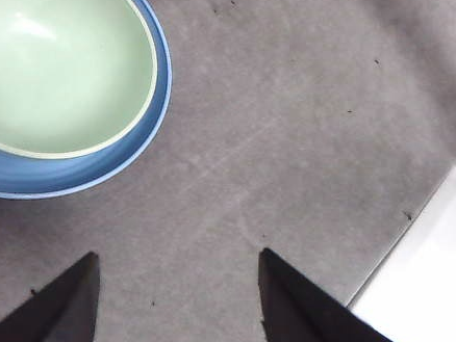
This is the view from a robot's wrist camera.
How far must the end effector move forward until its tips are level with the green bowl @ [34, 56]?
The remaining forward travel before the fingers are even with the green bowl @ [34, 56] is 23.0 cm.
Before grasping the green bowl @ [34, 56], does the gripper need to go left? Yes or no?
Yes
